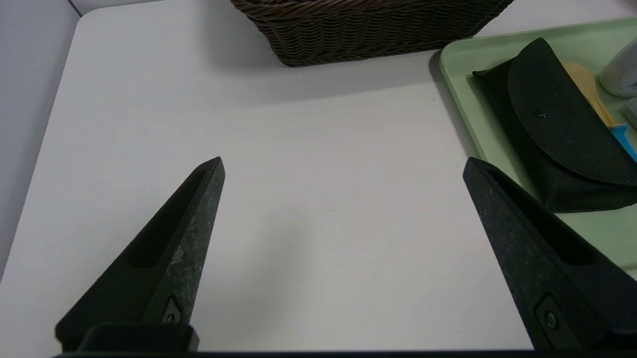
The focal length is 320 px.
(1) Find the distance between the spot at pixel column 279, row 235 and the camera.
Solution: ~0.276 meters.
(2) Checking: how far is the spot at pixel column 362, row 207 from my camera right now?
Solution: ~0.284 meters.
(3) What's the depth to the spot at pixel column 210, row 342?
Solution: ~0.240 meters.
